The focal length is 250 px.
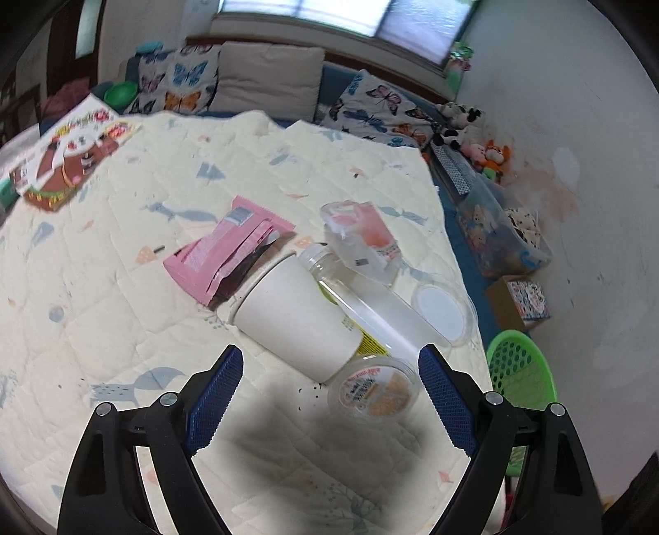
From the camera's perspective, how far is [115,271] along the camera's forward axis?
0.190 metres

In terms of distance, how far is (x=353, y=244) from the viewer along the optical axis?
0.206 m

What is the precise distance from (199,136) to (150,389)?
40.1cm

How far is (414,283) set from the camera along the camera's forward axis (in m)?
0.301

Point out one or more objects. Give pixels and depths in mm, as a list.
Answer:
- quilt (123, 329): 166 mm

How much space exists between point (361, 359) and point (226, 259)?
0.137 meters

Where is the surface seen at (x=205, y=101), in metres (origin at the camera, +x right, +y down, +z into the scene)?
(-0.696, -1.013, 1.045)

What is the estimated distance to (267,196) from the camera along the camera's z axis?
0.309m

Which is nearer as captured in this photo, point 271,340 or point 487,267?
point 271,340

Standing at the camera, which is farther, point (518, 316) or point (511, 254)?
point (511, 254)

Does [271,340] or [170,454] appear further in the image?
[271,340]

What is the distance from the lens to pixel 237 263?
8.41 inches

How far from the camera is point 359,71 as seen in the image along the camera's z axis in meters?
1.102

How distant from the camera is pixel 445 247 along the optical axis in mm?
369

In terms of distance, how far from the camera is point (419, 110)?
1212 millimetres

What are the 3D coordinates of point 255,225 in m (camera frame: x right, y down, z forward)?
(-0.071, -0.053, 0.234)

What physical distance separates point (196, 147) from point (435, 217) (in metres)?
0.418

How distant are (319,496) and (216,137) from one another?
0.505 metres
